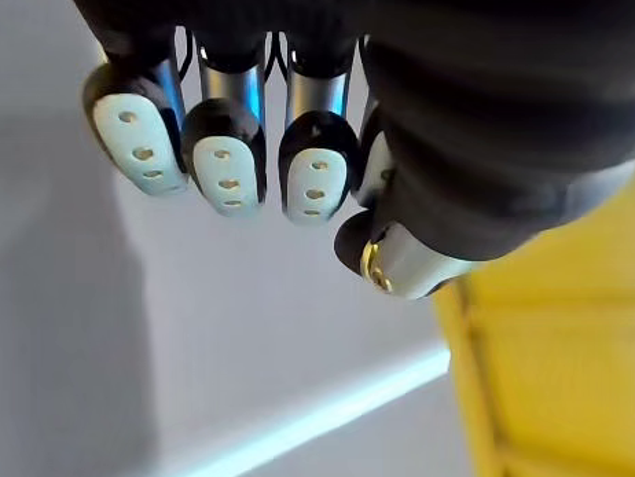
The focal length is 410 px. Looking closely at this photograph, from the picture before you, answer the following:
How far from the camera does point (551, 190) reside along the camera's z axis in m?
0.063

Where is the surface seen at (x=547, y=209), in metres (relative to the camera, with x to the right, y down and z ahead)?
(0.037, -0.005, 0.066)

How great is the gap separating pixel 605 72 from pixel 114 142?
0.101 metres

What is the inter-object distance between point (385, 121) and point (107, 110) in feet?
0.206

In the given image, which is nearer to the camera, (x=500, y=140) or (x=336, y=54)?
(x=500, y=140)

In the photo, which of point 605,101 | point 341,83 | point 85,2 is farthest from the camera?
point 341,83

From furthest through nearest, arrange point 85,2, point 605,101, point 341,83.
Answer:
point 341,83
point 85,2
point 605,101

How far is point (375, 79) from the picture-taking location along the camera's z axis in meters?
0.066

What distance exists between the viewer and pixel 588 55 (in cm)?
4.4

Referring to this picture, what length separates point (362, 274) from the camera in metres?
0.126

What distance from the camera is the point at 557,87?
49 millimetres

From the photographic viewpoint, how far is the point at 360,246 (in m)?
0.117

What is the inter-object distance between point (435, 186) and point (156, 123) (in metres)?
0.067

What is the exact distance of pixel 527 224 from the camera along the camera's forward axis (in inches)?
2.75

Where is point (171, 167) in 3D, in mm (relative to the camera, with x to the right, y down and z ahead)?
(-40, -20, 116)

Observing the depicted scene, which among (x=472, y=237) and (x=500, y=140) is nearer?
(x=500, y=140)

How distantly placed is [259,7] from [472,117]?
0.040 metres

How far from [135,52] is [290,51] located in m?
0.032

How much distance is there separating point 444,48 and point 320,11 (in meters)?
0.025

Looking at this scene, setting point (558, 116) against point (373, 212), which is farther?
point (373, 212)

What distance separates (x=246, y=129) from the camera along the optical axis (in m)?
0.106

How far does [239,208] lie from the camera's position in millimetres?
125

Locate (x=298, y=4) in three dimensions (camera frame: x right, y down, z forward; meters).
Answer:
(-0.003, -0.038, 0.067)
